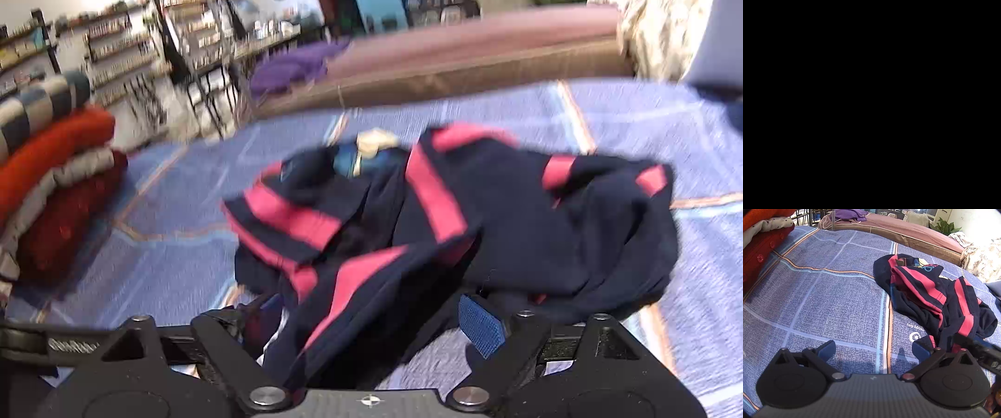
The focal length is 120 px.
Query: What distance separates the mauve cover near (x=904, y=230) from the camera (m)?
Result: about 0.689 m
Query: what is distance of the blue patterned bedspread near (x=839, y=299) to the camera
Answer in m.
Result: about 0.212 m
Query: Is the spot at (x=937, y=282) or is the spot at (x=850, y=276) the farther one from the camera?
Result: the spot at (x=850, y=276)
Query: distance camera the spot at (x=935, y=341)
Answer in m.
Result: about 0.190 m
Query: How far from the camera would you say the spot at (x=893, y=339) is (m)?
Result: about 0.187 m
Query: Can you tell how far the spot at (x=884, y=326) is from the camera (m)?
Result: about 0.195 m
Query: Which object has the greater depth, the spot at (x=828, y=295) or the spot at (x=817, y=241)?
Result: the spot at (x=817, y=241)
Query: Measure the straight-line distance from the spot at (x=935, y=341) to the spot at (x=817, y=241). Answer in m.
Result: about 0.444 m
